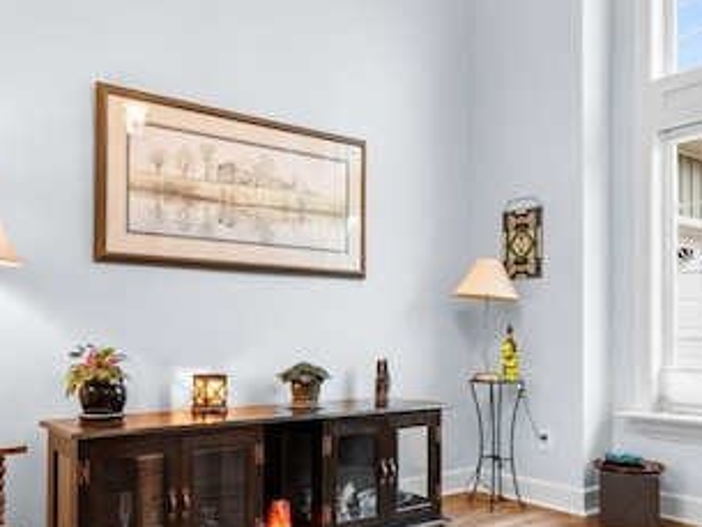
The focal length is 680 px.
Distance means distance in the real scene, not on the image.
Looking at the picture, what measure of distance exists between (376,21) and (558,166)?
55.2 inches

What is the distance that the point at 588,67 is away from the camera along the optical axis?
4236 millimetres

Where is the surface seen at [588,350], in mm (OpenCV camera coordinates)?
(1374, 525, 4036)

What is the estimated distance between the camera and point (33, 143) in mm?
2988

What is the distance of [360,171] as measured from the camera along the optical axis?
4.12 meters

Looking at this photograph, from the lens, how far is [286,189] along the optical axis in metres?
3.78

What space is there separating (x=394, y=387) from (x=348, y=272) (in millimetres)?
793

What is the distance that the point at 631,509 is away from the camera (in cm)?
355

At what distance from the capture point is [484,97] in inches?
187

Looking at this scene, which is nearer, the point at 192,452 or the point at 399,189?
the point at 192,452

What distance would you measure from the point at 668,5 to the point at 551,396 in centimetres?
238

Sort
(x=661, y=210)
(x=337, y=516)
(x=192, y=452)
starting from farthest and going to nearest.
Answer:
1. (x=661, y=210)
2. (x=337, y=516)
3. (x=192, y=452)

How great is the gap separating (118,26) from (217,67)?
0.52 m

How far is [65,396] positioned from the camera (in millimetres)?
2930

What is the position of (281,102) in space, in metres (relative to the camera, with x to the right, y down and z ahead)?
(-0.39, -0.87, 3.85)

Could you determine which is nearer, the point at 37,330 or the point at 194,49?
the point at 37,330

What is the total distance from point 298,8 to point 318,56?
0.90 ft

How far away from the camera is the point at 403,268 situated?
4334 millimetres

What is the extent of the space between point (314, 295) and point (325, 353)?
34cm

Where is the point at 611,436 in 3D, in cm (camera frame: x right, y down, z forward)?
(156, 105, 412)

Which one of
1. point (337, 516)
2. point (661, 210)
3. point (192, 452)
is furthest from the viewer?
point (661, 210)

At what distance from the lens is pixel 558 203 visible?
4233 mm

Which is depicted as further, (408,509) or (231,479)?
(408,509)
